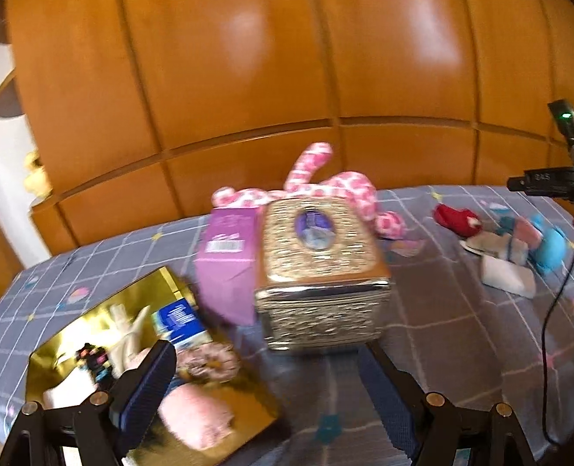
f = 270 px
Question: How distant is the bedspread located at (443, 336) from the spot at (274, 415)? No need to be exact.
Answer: 8 in

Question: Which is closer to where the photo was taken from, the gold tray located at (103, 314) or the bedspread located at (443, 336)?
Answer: The bedspread

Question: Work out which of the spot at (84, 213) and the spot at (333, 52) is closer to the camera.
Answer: The spot at (333, 52)

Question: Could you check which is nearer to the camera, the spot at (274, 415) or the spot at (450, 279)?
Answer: The spot at (274, 415)

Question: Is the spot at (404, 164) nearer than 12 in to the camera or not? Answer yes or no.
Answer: No

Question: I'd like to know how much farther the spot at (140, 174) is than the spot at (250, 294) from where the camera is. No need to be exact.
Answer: 11 in

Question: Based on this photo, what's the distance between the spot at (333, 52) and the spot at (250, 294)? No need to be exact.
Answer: 19 in

